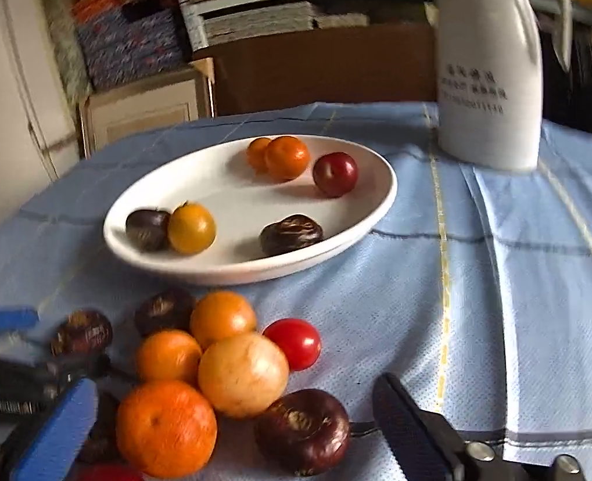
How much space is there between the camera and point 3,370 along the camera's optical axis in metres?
0.123

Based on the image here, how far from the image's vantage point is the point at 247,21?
1.111 meters

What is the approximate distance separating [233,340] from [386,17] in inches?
50.29

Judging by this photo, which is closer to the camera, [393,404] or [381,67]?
[393,404]

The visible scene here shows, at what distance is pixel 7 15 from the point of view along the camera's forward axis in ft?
2.862

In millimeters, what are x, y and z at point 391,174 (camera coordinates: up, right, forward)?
(55, 81, 289)

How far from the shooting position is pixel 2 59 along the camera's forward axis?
3.012ft

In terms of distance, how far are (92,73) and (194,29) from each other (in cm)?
60.3

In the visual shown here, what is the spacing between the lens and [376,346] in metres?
0.193

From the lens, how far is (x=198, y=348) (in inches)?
6.76

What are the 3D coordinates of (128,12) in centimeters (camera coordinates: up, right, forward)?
(103.1, -67.1, 120.8)

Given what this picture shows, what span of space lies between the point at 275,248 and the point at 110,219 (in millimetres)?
159

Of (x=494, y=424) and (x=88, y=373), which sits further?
(x=88, y=373)

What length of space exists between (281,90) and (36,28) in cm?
109.9

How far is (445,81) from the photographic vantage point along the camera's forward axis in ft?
1.207

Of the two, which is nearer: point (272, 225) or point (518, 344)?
point (518, 344)

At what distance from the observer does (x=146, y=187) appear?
0.353m

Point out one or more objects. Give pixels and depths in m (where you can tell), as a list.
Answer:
- chestnut [302,430]: 0.136 m
- plate [373,206]
